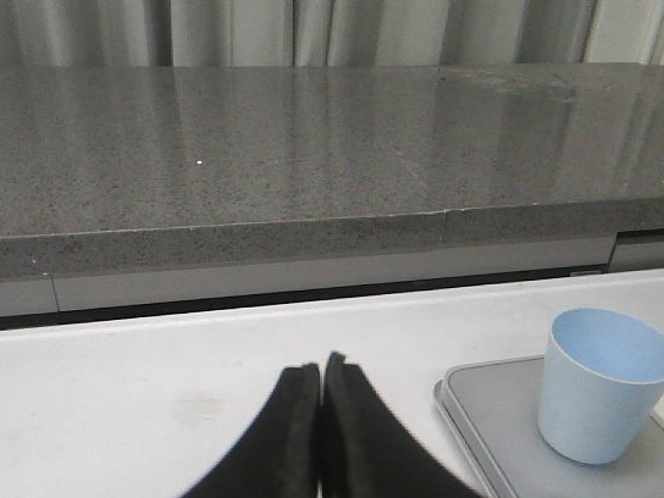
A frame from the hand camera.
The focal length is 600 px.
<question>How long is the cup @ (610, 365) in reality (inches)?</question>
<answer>I'd say 4.0 in.</answer>
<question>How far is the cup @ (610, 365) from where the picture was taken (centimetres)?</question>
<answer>The camera is 39.9 cm from the cup @ (610, 365).</answer>
